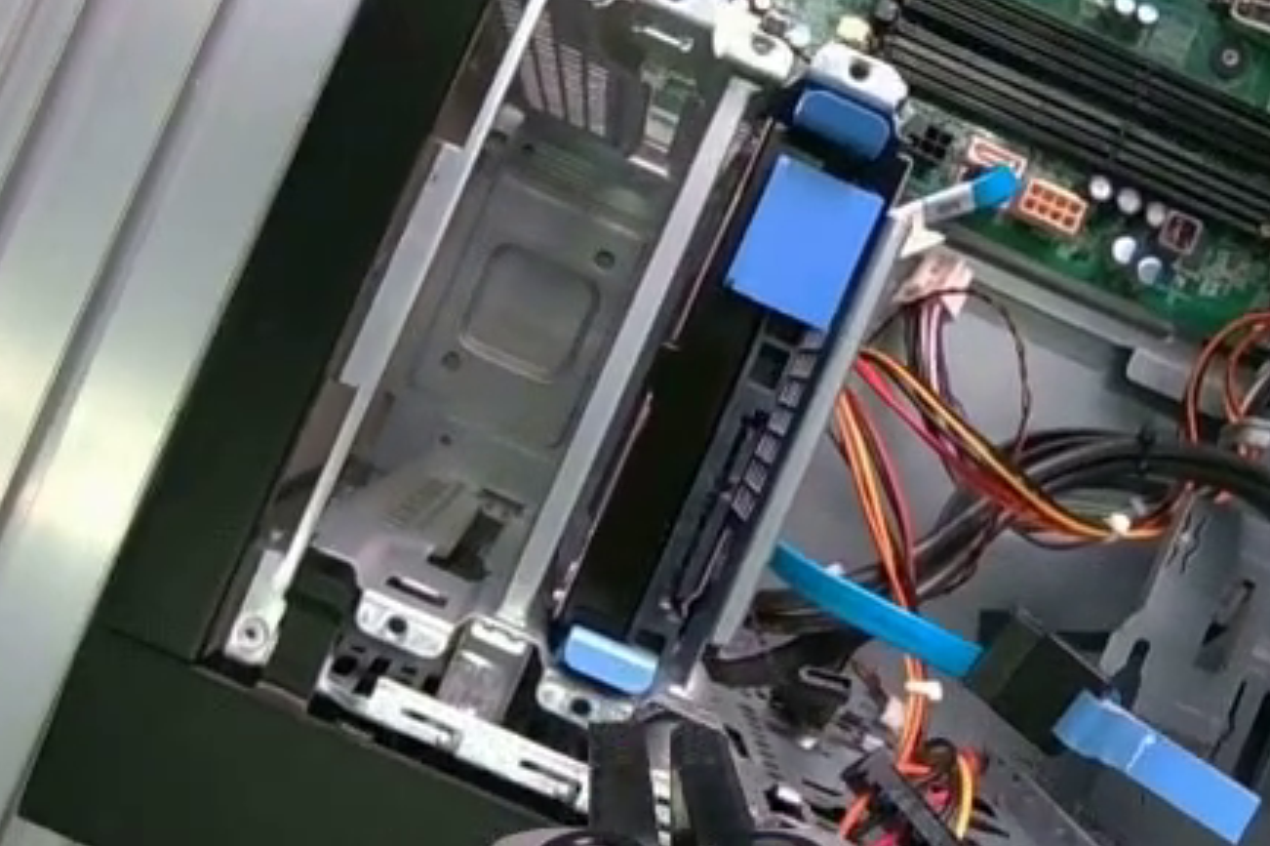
If you index the photo as a matrix with rows counted from the top, does the disk sit in a later row than the blue clip?
1: no
2: yes
1
Measuring horizontal pixel position from the image's left edge, is the blue-tabbed bracket nearer to that edge than the blue clip?
1: no
2: yes
1
Reading the picture upward from its lower edge, which comes last, the blue-tabbed bracket or the blue clip?
1: the blue-tabbed bracket
2: the blue clip
1
From the camera's perspective, is 'to the left of the blue-tabbed bracket' a wrong description of where the blue clip is?
1: yes
2: no
2
